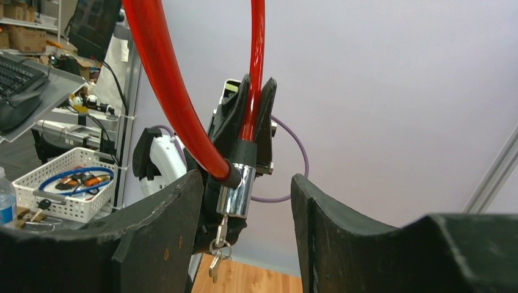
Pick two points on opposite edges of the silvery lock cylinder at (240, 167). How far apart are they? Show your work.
True size ≈ 6.0 cm
Opposite edges: (231, 216), (246, 141)
Apparent size = √((246 − 231)² + (216 − 141)²) = 76 px
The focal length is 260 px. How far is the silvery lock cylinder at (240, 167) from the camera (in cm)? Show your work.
Depth = focal length × true size ÷ apparent size = 260 × 6.0 ÷ 76 = 20.5 cm
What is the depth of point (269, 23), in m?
0.64
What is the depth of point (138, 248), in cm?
6.8
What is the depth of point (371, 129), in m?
0.71
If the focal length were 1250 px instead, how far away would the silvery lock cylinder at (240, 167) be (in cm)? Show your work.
Depth = focal length × true size ÷ apparent size = 1250 × 6.0 ÷ 76 = 98.7 cm
